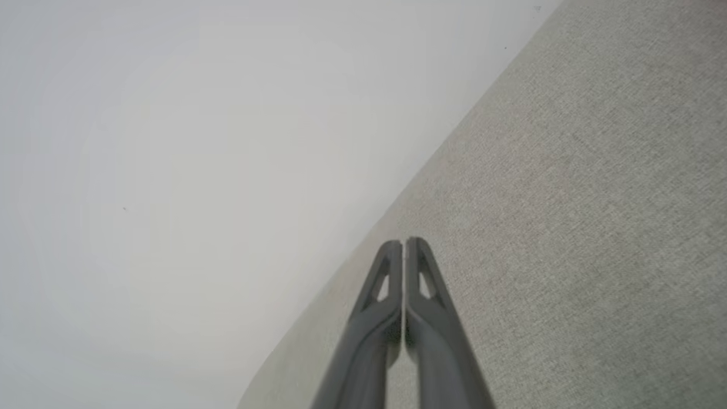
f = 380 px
Prompt: Checking: how far is the surface at (581, 88) from my camera right now in centimeters? Answer in a sentence.
Response: The range from the camera to the surface at (581, 88) is 24.5 centimeters.

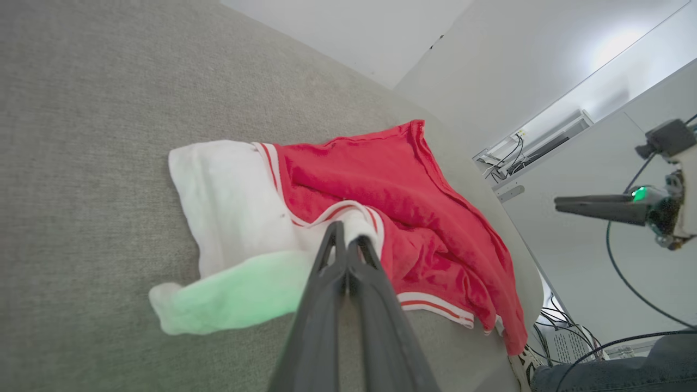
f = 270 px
Prompt: Checking: how far is the surface at (89, 173) from my camera right now in centimeters? Answer in a sentence.
Response: The range from the camera to the surface at (89, 173) is 13.4 centimeters.

